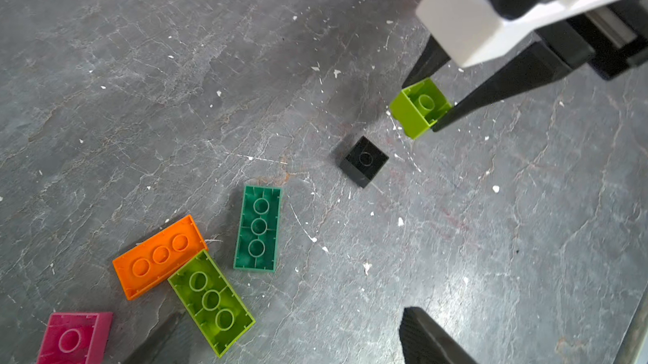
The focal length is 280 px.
To place the pink brick at (73, 341) at the long lime brick at (211, 302), the robot would have to move it horizontally to the right in the image.
Increasing the gripper's distance from the orange brick at (159, 256) requires a lateral move to the right.
The orange brick at (159, 256), as compared with the dark green brick at (257, 227), is found further to the left in the image.
Toward the dark green brick at (257, 227), the long lime brick at (211, 302) must move in the image in this vertical direction: up.
The way the pink brick at (73, 341) must go, vertically in the frame, to land at the dark green brick at (257, 227) is up.
The answer for where the pink brick at (73, 341) is vertically in the image relative to the orange brick at (159, 256) is down.
